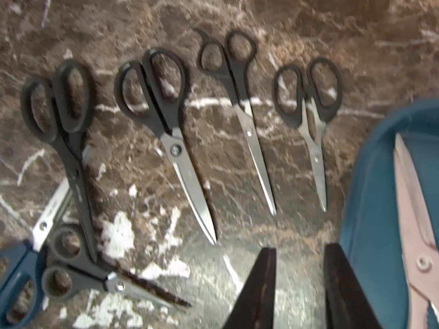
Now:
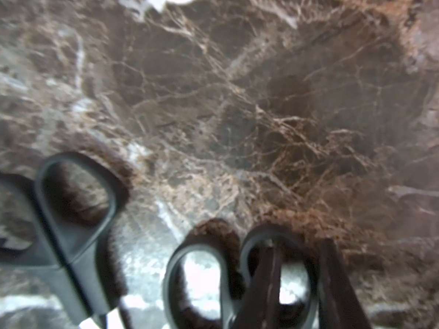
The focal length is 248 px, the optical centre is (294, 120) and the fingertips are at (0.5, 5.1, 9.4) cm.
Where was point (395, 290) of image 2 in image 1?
[382, 94]
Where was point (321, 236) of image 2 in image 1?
[343, 67]
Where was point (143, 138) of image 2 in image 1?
[264, 26]
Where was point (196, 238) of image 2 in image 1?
[285, 67]
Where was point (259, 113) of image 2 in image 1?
[314, 12]
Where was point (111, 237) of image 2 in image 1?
[248, 69]
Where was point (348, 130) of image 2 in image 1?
[353, 17]
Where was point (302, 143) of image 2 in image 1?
[333, 24]
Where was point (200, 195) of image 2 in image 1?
[287, 50]
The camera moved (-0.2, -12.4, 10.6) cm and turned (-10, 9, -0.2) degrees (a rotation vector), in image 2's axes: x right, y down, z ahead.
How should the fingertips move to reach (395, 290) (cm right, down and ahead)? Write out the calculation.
Match in image 1: (382, 94)
Lens distortion: small
Without the rotation = (382, 94) rotated by (10, -9, 0.2) degrees = (342, 51)
Disparity in y = 51 − 290 = -239 px
Pixels from centre = 51 − 120 = -69 px
Depth = (focal length × move down − pixels from centre × move ahead) / disparity = (248 × (-12.4) − (-69) × 10.6) / (-239) = (-3075.2 − (-731.4)) / (-239) = -2343.8 / (-239) = 9.8 cm
Right of the camera ≈ 4.0 cm
Down from the camera ≈ 6.3 cm
Offset = (right, down, depth) − fingertips = (4.0, 6.3, 9.8) − (0.5, 5.1, 9.4) = (3.5, 1.2, 0.4) cm
Would the fingertips close on that exact spot? maybe
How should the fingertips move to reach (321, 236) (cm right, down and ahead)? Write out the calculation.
Match in image 1: (343, 67)
Lens distortion: small
Without the rotation = (343, 67) rotated by (10, -9, 0.2) degrees = (305, 21)
Disparity in y = 21 − 236 = -215 px
Pixels from centre = 21 − 120 = -99 px
Depth = (focal length × move down − pixels from centre × move ahead) / disparity = (248 × (-12.4) − (-99) × 10.6) / (-215) = (-3075.2 − (-1049.4)) / (-215) = -2025.8 / (-215) = 9.4 cm
Right of the camera ≈ 1.0 cm
Down from the camera ≈ 4.1 cm
Offset = (right, down, depth) − fingertips = (1.0, 4.1, 9.4) − (0.5, 5.1, 9.4) = (0.5, -1.0, 0.0) cm
Would the fingertips close on that exact spot? yes
